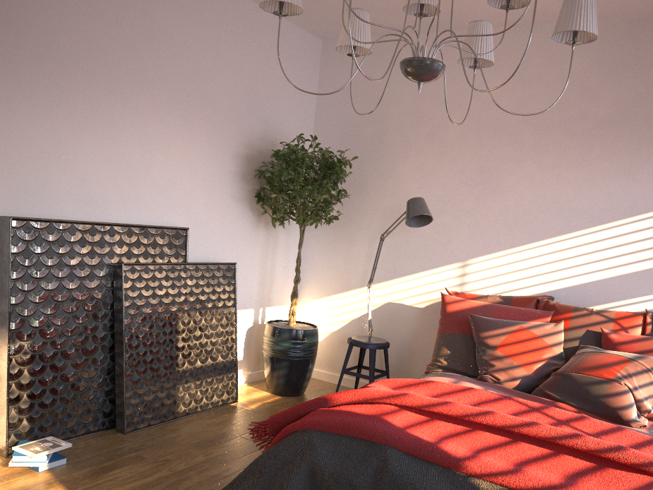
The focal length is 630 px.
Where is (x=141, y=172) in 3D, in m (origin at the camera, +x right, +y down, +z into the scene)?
(-1.16, -0.45, 3.97)

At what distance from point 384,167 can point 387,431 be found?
289 centimetres

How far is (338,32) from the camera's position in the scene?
5.21m

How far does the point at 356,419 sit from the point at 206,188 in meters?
2.31

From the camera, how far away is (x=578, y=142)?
4.34 metres

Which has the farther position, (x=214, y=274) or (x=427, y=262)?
(x=427, y=262)

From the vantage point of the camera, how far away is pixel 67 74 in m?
3.49

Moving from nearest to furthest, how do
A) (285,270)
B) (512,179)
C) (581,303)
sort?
(581,303)
(512,179)
(285,270)

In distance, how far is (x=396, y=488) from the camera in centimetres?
245

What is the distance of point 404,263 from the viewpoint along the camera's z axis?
502 cm

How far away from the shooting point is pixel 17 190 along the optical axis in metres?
3.30

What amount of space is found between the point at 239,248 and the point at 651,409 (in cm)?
300

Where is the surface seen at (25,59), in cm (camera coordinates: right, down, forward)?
(-153, -94, 328)

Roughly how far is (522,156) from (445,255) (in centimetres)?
92

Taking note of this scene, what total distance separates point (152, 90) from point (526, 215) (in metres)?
2.69

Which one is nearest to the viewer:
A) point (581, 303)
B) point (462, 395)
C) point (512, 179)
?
point (462, 395)

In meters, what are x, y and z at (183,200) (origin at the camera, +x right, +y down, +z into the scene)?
(-0.97, -0.30, 4.30)

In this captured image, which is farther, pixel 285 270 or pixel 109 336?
pixel 285 270

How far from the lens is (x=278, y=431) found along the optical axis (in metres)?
3.17

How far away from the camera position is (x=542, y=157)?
4464mm

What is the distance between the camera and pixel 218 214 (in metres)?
4.60

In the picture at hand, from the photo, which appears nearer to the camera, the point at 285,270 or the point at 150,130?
the point at 150,130

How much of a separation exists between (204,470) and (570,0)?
9.04 ft
